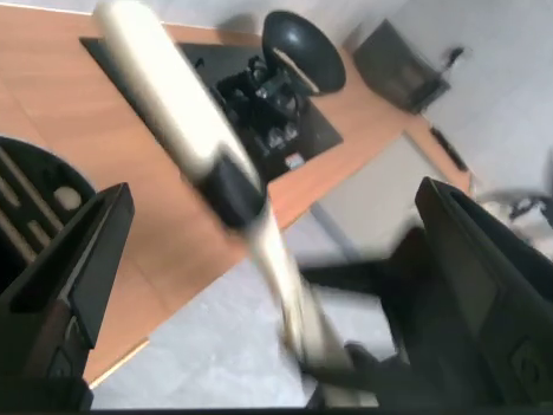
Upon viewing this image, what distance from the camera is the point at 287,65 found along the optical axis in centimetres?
93.5

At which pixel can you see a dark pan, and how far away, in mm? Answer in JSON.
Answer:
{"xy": [303, 52], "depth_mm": 1109}

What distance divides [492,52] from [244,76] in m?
1.370

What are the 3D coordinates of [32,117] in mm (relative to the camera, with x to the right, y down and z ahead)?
(-359, -133, 535)

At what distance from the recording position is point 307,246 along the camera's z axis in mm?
2098

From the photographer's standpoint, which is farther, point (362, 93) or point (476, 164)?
point (476, 164)

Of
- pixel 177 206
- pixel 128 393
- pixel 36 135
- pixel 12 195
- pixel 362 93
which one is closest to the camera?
pixel 12 195

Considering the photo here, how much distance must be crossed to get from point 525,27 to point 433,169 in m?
0.693

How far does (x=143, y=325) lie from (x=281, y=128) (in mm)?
583

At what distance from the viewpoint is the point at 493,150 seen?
1.832m

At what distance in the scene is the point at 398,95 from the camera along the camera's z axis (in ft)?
5.424

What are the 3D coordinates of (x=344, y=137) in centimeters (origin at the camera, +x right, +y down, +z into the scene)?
(20.3, -21.0, 116.6)

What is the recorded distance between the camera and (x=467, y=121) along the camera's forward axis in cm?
184.1

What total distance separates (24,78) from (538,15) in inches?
75.28

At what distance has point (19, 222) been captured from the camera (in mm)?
242

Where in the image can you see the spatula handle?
(186, 123)

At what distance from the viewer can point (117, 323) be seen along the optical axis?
449 millimetres

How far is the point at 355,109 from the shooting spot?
1361 mm

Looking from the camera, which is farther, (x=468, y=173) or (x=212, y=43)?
(x=468, y=173)
